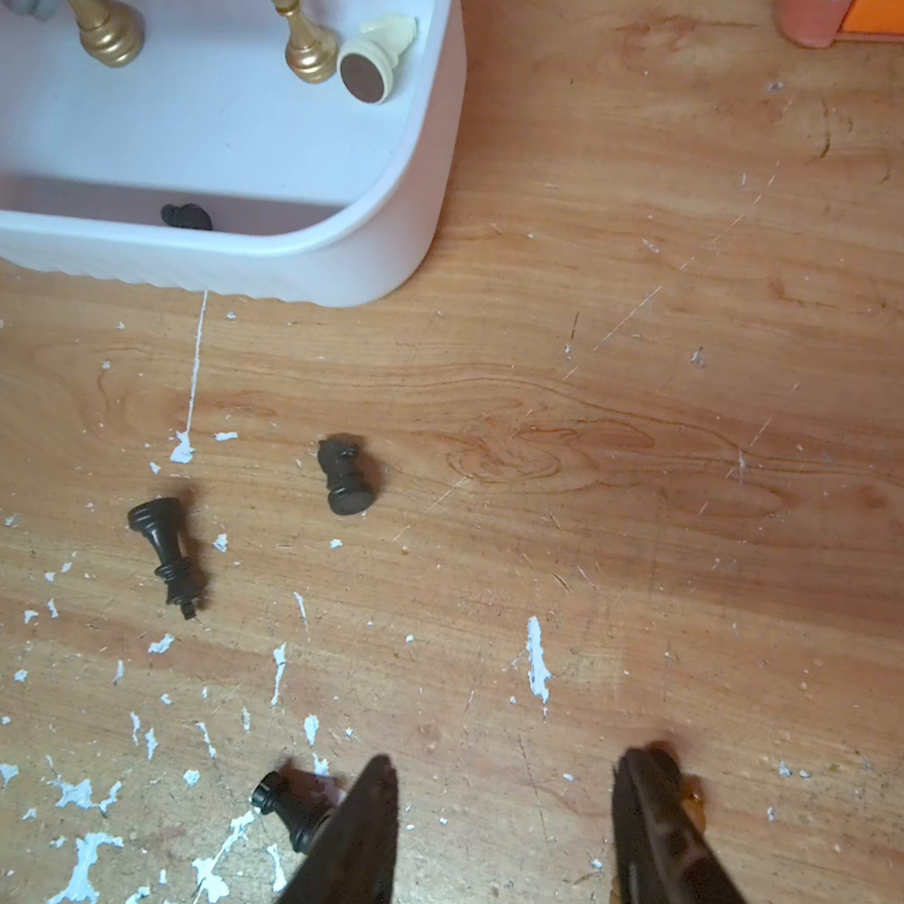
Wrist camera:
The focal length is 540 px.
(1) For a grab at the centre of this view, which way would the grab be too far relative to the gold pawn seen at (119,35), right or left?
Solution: right
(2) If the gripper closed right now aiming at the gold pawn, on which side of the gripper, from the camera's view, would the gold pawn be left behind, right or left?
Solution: left
